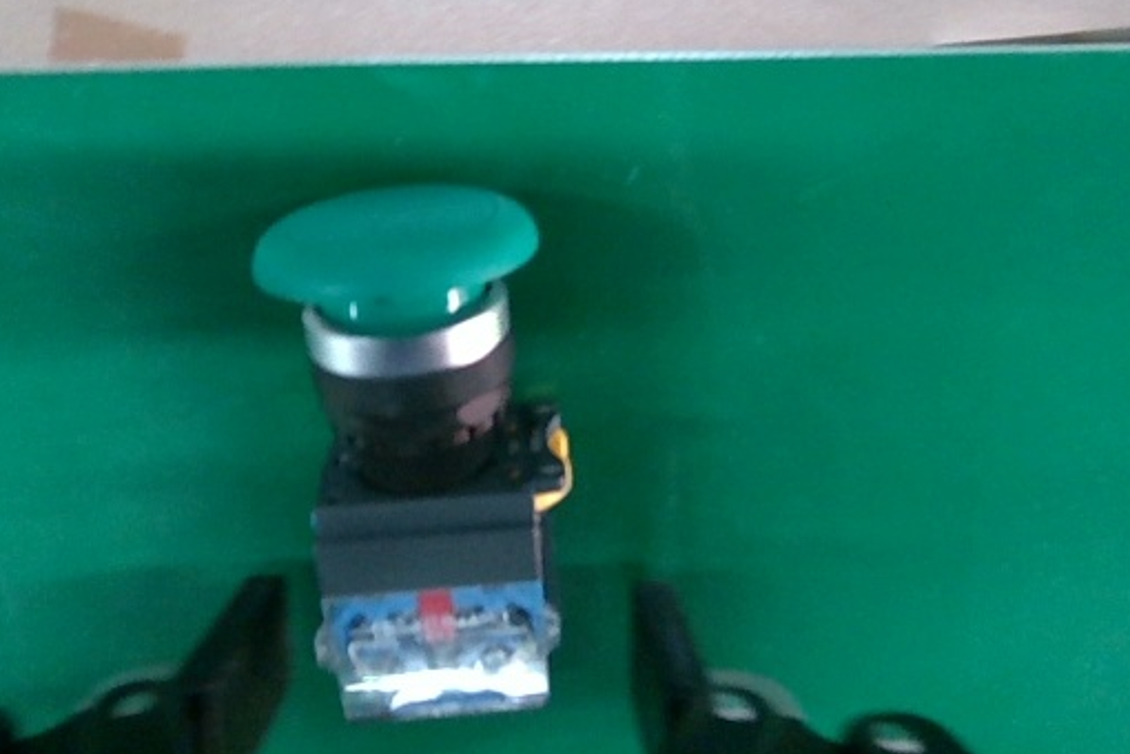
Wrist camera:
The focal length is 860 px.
[request] Does the left half of the photo contain more or less of the green button seen at (x=386, y=260) than the right half?
[reply] More
[request] Panning which way, right or left, would be sensible if you want the green button seen at (x=386, y=260) centred in the shot?
[reply] Left
